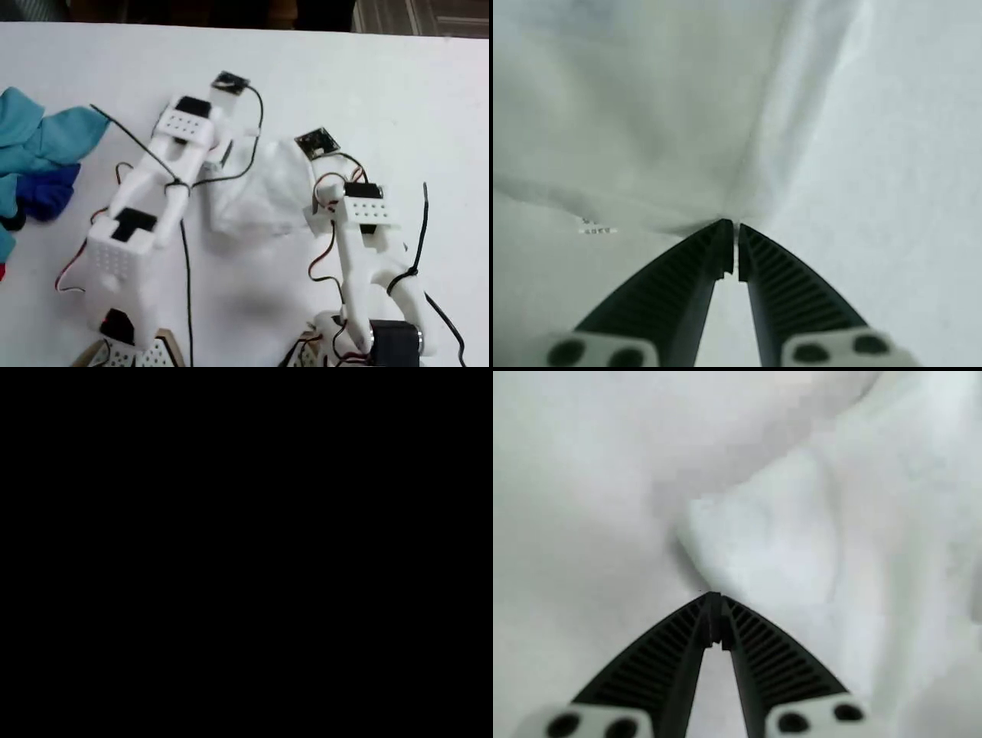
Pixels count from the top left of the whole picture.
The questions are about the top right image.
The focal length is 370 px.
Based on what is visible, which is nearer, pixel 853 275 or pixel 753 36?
pixel 753 36

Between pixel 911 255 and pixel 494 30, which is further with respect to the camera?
pixel 911 255

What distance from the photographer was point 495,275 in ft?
0.496

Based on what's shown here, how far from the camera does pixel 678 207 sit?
0.144 metres

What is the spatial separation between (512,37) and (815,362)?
135mm

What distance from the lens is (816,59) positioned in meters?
0.130

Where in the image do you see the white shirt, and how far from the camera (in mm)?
(646, 105), 133 mm

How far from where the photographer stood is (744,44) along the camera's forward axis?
0.128 m

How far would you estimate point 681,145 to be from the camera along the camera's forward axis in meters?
0.137

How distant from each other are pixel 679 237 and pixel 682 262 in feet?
0.126

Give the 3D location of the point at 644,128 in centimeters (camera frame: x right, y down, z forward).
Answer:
(-3.4, -2.0, 13.6)

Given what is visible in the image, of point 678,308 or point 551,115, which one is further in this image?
point 551,115

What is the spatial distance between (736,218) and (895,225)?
0.065 meters

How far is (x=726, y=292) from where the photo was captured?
155mm

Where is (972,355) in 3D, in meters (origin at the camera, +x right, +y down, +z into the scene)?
(0.108, 0.079, 0.166)

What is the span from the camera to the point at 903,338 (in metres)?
0.163

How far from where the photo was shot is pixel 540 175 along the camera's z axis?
0.140m
